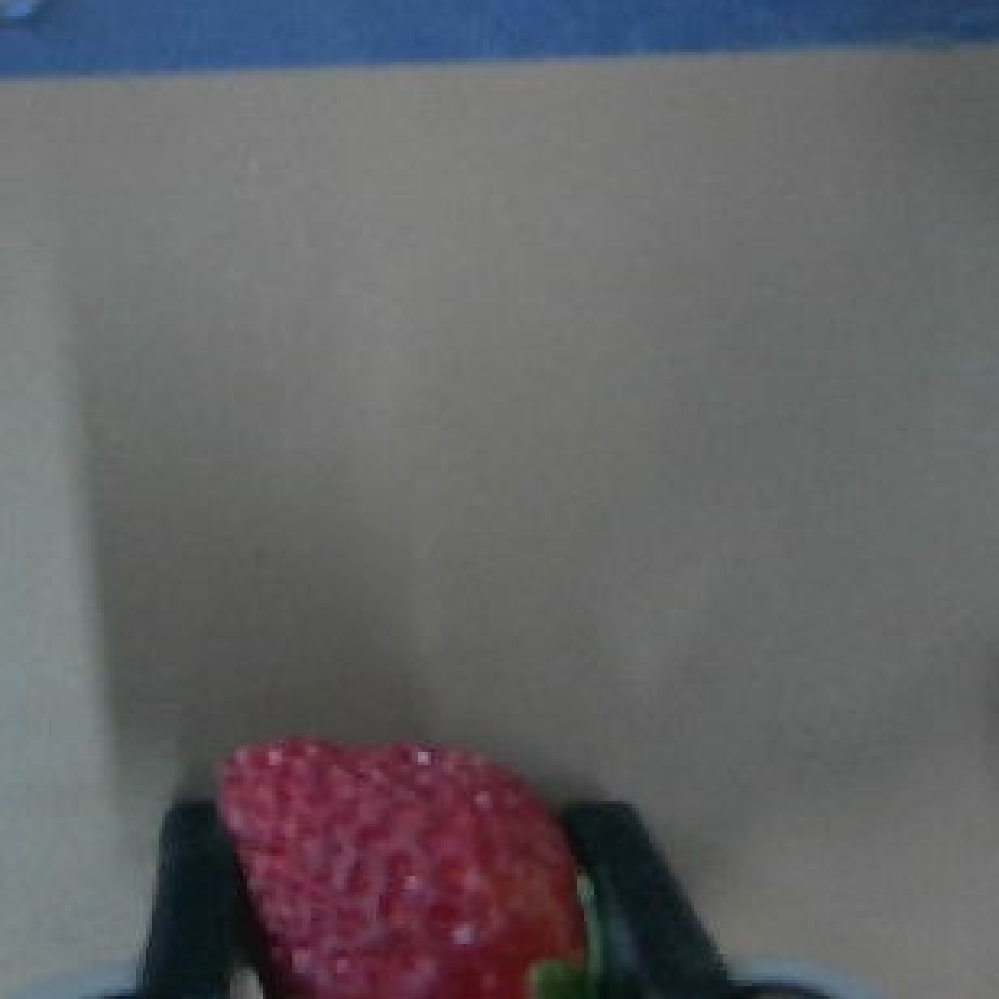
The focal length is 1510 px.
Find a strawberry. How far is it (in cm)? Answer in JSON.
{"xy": [410, 877], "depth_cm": 13.2}
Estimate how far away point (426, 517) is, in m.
0.143
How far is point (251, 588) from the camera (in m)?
0.144
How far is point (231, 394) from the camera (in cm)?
14.0
